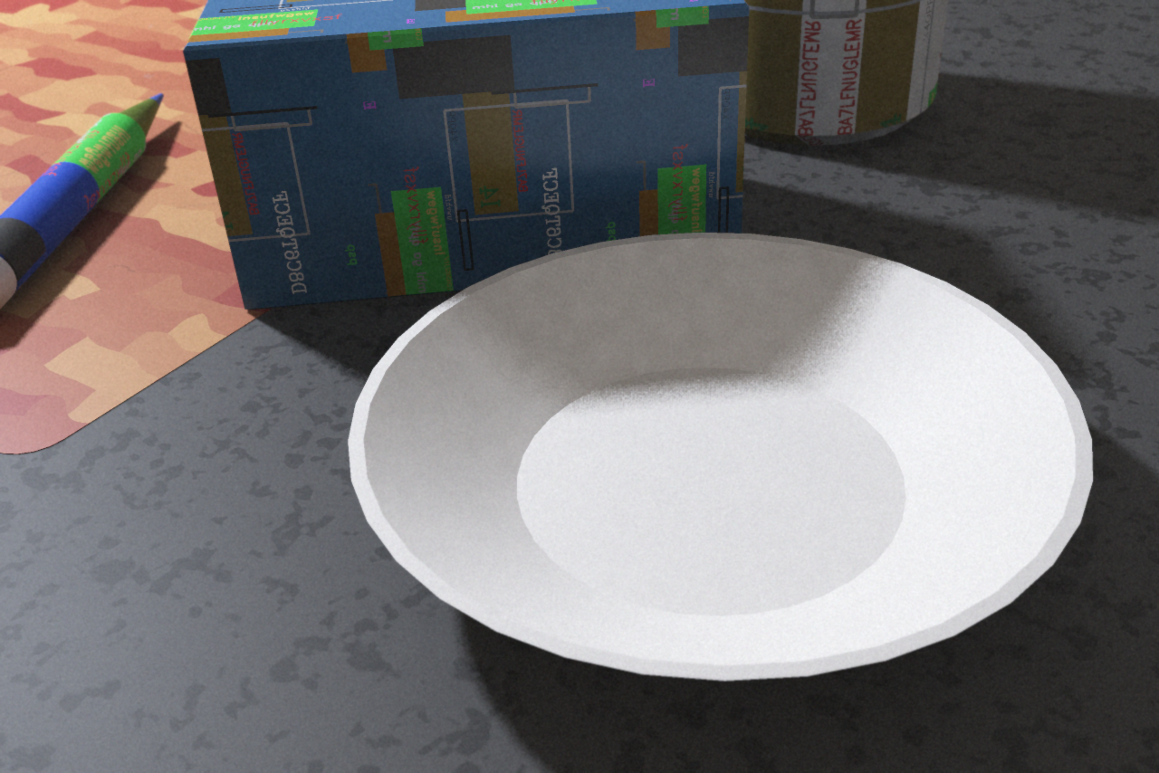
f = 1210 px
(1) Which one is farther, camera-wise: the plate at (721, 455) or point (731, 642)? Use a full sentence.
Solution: Given the plate at (721, 455) and point (731, 642), the farther one from the lens is the plate at (721, 455).
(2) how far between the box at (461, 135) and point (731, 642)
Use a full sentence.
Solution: The distance from the box at (461, 135) to point (731, 642) is 15.5 cm.
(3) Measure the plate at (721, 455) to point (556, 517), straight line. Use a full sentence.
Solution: The plate at (721, 455) and point (556, 517) sit about 3.9 cm from each other.
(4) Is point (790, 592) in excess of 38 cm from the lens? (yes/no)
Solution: no
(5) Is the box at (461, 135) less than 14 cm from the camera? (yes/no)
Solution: no
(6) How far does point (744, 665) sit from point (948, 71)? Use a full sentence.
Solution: The distance of point (948, 71) from point (744, 665) is about 32.0 cm.
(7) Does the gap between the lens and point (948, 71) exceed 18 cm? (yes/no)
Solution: yes
